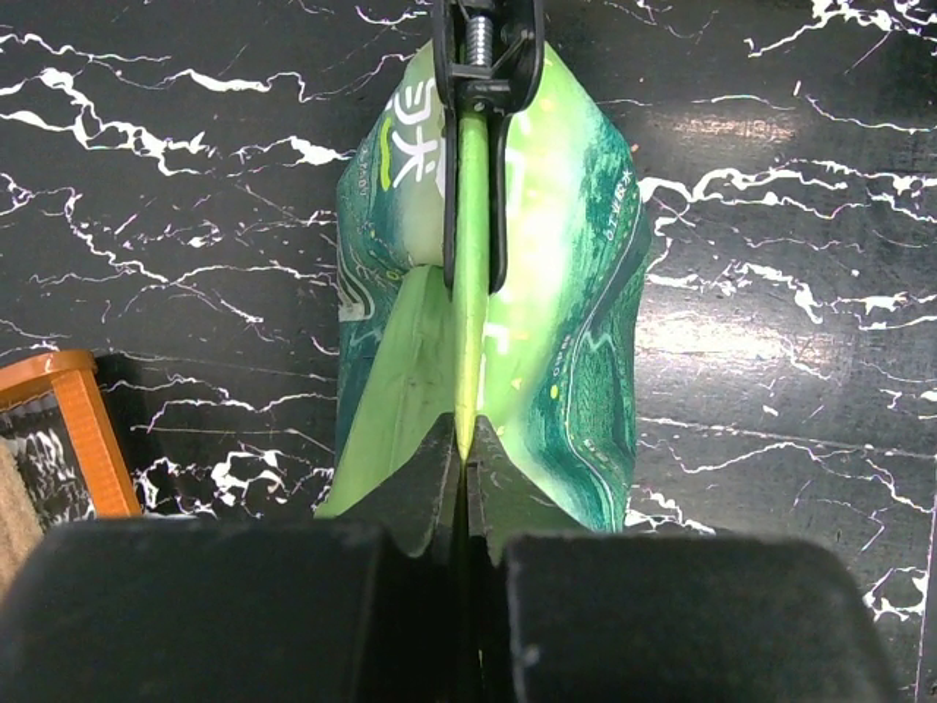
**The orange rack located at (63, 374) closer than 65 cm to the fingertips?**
Yep

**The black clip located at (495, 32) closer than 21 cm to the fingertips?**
Yep

